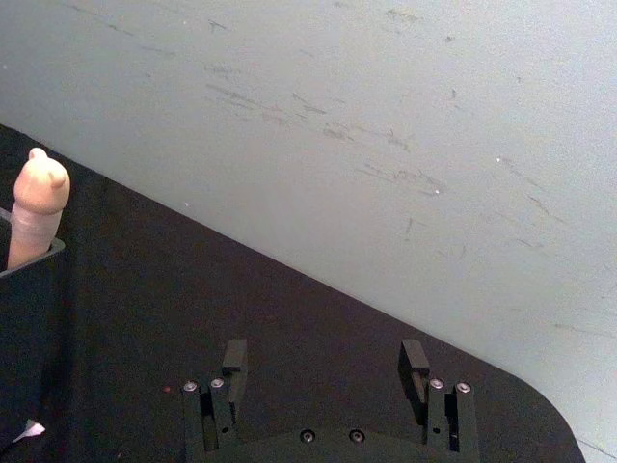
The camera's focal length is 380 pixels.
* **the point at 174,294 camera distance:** 0.361 m
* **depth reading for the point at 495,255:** 0.393 m
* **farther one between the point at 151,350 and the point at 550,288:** the point at 550,288
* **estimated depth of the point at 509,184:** 0.365 m
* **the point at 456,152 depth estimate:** 0.368 m
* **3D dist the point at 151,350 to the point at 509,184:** 0.358 m
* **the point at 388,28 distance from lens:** 0.347 m
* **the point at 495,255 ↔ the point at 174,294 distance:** 0.326 m
